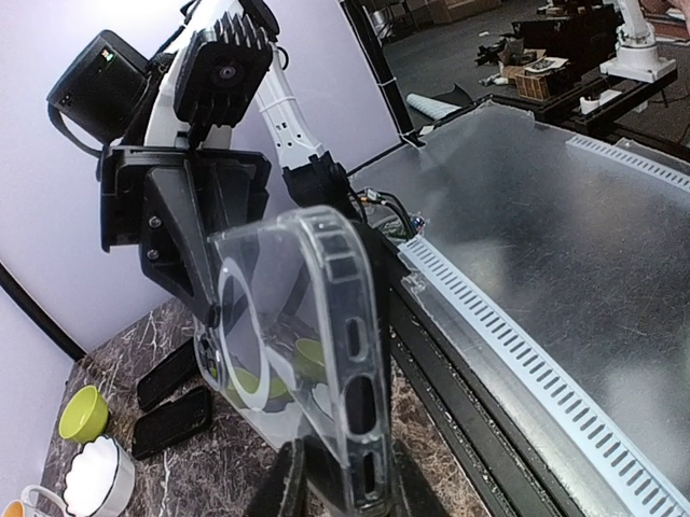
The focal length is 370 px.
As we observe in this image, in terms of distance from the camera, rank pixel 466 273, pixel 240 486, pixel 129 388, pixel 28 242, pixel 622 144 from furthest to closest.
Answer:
pixel 28 242 → pixel 129 388 → pixel 622 144 → pixel 466 273 → pixel 240 486

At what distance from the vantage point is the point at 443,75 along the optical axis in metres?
3.694

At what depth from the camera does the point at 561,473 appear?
0.730 feet

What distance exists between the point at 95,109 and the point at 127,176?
77 millimetres

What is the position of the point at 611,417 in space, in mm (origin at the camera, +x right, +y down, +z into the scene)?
(232, 133, 231)

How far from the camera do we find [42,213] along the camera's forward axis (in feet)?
2.131

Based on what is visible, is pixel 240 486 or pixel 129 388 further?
pixel 129 388

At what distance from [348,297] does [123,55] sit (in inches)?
9.37

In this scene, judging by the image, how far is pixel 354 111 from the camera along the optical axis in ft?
2.507

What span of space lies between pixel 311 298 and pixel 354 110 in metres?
0.764

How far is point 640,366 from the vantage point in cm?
24.5

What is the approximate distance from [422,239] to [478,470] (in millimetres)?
337

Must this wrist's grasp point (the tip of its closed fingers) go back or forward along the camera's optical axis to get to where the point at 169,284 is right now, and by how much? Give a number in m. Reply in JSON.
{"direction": "forward", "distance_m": 0.082}

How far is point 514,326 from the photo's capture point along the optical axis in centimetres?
35.1

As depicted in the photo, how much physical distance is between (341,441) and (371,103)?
79.4 centimetres

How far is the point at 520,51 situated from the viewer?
110.94 inches

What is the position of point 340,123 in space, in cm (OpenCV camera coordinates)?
(0.8, -29.7, 77.1)

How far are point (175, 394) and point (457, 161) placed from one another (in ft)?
2.086

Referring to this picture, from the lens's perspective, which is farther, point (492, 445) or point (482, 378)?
point (482, 378)

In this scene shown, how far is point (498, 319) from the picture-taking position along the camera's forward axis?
0.368 m

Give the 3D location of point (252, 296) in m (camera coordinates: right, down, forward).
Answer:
(-0.026, 0.012, 0.114)

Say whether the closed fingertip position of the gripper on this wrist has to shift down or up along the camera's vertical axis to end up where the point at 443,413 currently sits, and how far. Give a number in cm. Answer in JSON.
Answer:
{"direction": "down", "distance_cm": 9.3}

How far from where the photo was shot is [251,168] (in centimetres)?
21.3

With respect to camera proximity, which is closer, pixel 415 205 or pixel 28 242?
pixel 415 205

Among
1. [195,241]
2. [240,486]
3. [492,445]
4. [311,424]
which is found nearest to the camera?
[311,424]

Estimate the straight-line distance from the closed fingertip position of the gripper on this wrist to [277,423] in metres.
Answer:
0.028

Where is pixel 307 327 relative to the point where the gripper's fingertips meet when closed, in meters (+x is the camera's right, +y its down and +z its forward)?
(-0.009, -0.039, -0.012)
